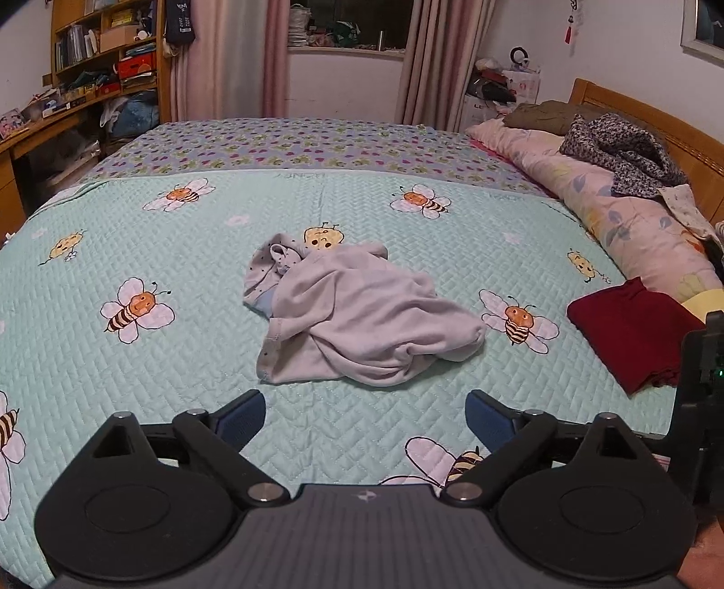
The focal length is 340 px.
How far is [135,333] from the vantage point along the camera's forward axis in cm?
38.0

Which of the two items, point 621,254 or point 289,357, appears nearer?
point 289,357

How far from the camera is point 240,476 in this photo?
64 millimetres

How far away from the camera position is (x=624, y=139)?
0.727m

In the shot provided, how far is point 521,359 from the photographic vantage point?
42.9 centimetres

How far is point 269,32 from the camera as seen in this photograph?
5.225 feet

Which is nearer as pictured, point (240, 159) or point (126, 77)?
point (240, 159)

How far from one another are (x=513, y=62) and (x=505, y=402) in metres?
2.627

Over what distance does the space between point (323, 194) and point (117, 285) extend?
1.591ft

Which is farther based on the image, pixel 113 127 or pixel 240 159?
pixel 113 127

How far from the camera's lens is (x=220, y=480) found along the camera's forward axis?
0.208ft

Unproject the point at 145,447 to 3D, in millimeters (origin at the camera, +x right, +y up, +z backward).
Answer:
(-56, -34, -67)

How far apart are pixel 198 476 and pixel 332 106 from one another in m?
2.551

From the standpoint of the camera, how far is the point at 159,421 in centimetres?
30.1

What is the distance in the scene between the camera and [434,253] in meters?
0.602

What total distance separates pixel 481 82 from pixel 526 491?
8.222 feet

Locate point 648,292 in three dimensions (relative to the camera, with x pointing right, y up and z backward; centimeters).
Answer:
(59.0, 4.3, -52.5)
